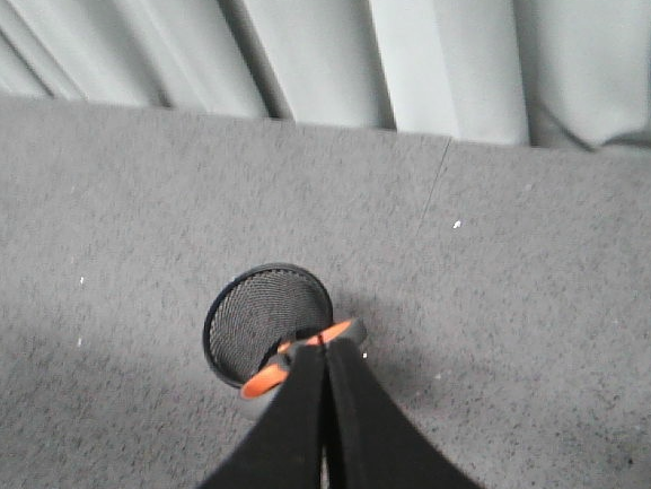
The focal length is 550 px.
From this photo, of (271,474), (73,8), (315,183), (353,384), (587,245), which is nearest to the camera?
(271,474)

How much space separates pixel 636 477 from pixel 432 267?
19.9 cm

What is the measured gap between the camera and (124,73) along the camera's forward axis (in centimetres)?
65.9

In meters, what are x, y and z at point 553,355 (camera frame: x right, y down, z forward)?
(0.163, 0.079, 0.398)

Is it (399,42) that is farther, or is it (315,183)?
(315,183)

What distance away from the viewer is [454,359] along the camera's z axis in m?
0.415

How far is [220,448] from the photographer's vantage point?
1.386 feet

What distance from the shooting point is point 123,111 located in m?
0.695

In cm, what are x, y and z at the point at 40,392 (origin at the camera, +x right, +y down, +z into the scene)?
(-25.1, 13.0, 49.4)

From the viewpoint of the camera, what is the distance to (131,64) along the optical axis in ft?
2.151

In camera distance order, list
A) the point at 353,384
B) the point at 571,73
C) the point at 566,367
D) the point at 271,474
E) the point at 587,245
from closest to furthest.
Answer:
the point at 271,474
the point at 353,384
the point at 566,367
the point at 587,245
the point at 571,73

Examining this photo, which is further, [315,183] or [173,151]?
[173,151]

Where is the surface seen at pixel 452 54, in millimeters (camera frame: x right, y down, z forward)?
(102, -151, 440)

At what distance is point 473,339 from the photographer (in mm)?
420

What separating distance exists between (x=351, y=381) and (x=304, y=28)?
1.480 ft

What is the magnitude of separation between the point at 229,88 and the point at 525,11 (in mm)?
309

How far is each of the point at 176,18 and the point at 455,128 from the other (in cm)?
28.4

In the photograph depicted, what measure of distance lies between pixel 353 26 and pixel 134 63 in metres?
0.302

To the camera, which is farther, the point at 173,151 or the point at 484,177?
the point at 173,151

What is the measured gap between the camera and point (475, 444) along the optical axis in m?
0.378

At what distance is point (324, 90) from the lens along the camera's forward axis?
547 mm

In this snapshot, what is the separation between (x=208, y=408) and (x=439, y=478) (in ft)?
1.329

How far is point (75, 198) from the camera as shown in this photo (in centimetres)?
62.9
